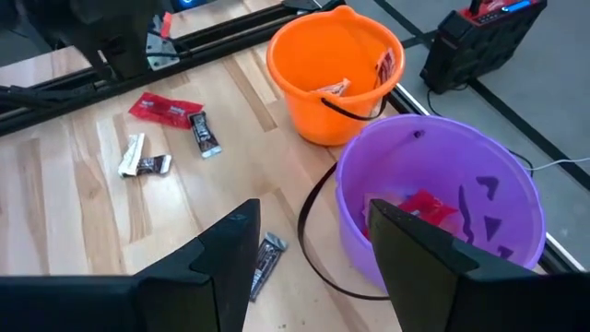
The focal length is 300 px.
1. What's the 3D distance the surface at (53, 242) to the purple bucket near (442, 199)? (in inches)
20.0in.
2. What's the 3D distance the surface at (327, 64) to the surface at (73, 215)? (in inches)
16.7in.
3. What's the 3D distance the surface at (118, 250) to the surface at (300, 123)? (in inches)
11.4in.
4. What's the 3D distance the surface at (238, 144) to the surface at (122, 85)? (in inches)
9.6in.
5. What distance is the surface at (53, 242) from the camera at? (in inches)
15.4in.
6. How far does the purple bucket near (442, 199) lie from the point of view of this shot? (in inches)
14.7in.
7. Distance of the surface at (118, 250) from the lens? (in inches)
15.1in.
